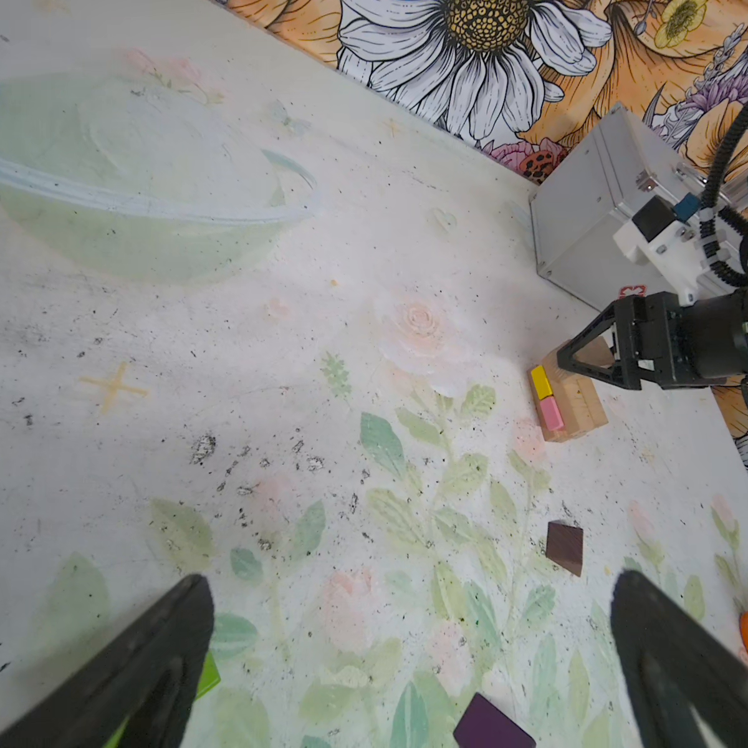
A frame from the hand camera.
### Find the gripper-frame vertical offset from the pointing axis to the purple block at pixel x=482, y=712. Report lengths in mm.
218 down

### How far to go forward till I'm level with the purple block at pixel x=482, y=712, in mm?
82

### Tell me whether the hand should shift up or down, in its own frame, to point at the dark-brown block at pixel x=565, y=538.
down

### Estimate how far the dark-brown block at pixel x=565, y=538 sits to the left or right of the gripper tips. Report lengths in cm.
13.2 to the right

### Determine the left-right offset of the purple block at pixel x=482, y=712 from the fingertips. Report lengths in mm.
44 to the right

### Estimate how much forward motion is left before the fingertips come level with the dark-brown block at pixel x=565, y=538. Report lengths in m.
0.196

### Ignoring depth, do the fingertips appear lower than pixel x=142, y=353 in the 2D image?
yes

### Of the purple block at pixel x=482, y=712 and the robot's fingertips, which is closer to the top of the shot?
the robot's fingertips

